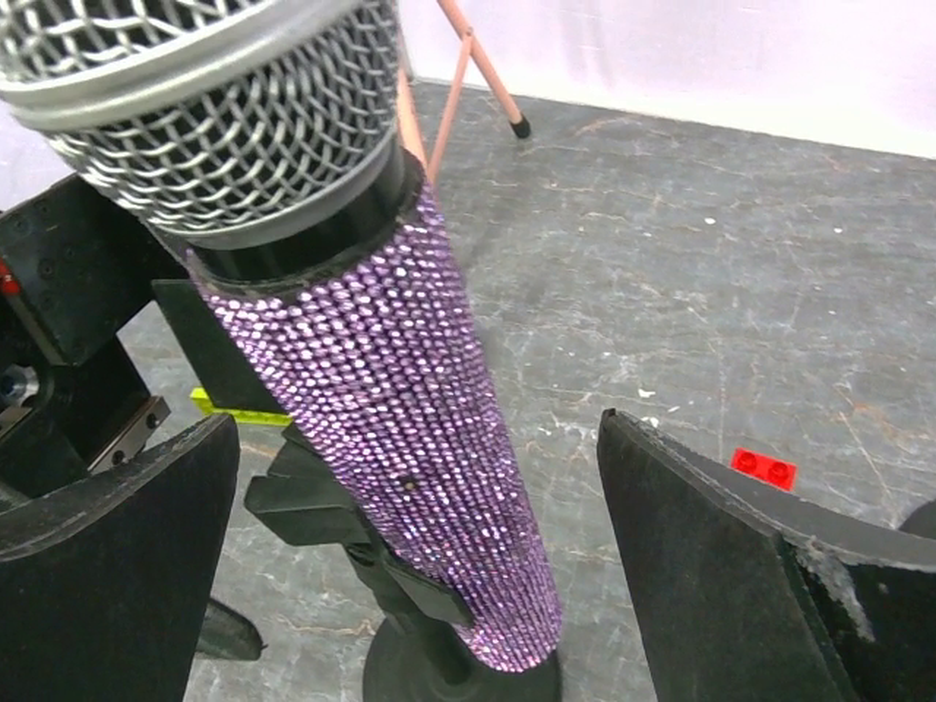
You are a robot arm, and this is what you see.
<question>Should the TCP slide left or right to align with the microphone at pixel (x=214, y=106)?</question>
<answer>Left</answer>
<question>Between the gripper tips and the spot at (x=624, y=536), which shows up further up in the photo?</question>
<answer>The gripper tips</answer>
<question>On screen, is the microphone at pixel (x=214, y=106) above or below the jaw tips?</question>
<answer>Above</answer>
